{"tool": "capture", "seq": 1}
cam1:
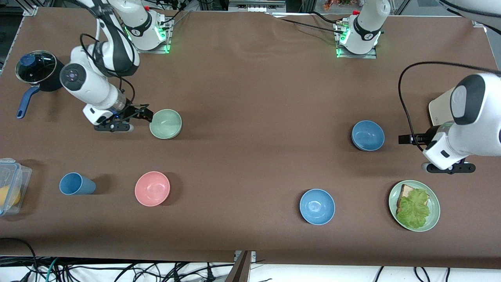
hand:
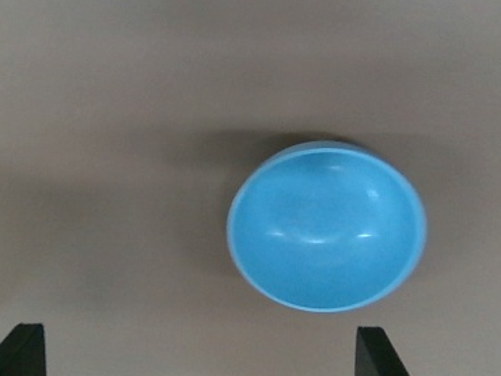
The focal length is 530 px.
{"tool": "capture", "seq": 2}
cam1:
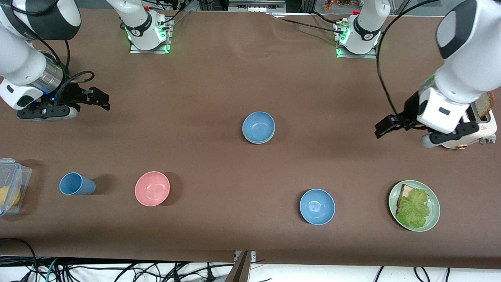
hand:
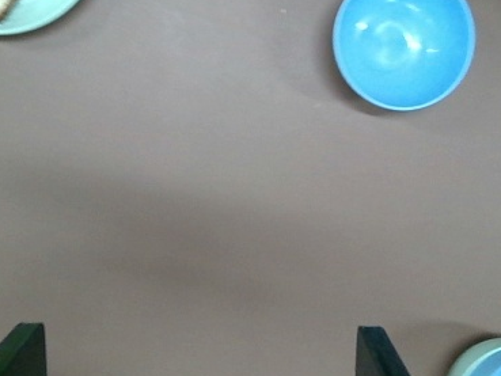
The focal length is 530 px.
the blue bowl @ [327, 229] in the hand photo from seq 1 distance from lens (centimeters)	42
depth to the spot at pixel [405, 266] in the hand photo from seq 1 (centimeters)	38
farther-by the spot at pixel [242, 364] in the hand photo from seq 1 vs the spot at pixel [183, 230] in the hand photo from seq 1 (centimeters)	7
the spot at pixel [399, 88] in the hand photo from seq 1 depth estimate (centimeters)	38
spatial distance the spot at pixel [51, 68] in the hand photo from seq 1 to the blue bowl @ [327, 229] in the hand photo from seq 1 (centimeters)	25
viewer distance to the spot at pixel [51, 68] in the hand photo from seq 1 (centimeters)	38
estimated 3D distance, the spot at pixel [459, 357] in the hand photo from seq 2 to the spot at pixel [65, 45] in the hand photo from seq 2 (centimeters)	53
